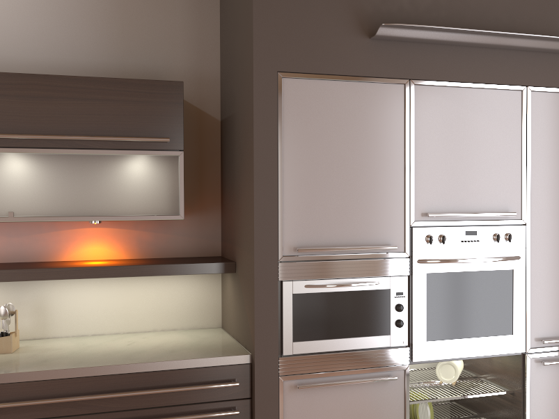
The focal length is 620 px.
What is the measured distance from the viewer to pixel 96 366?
7.60 ft

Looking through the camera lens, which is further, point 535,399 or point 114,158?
point 535,399

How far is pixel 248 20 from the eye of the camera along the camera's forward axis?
2.51 meters

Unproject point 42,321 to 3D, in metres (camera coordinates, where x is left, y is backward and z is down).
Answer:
(1.08, -2.78, 0.51)

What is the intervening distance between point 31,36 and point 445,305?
2.20 meters

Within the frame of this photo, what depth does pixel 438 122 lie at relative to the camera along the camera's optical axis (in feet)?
8.93

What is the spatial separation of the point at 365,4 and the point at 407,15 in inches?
7.8

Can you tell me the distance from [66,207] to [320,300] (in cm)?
111

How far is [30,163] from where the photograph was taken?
97.2 inches

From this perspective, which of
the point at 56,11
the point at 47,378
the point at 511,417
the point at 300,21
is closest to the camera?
the point at 47,378

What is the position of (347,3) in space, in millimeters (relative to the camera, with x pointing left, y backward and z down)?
(-279, -2572, -856)

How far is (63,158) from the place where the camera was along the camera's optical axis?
8.23ft

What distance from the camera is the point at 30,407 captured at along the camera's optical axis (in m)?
2.24

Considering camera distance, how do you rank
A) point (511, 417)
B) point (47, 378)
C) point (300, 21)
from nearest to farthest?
point (47, 378) < point (300, 21) < point (511, 417)

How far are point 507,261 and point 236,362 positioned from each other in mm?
1313

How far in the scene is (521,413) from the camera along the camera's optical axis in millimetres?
2893

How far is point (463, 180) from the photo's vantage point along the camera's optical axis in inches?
109

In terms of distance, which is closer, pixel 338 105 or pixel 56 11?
pixel 338 105

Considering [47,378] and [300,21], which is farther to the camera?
[300,21]

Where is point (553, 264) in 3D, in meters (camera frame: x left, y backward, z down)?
(-1.28, -2.92, 0.26)

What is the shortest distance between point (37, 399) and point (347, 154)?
1535mm

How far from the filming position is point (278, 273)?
8.18 ft

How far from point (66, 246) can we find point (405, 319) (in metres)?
1.56
